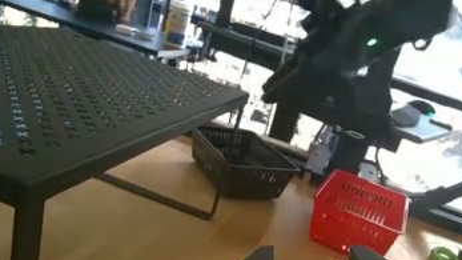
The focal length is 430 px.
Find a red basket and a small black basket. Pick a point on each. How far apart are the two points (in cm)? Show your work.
Red basket: pixel (356, 200), depth ≈ 64.0 cm
Small black basket: pixel (258, 171), depth ≈ 57.2 cm
Offset across the image ≈ 14.8 cm
Depth offset = 64.0 − 57.2 = 6.8 cm
Distance = √(offset across the image² + depth offset²) = √(14.8² + 6.8²) = 16.3 cm
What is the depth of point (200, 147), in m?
0.621
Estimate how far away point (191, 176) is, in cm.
61.0
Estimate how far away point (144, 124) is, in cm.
26.4
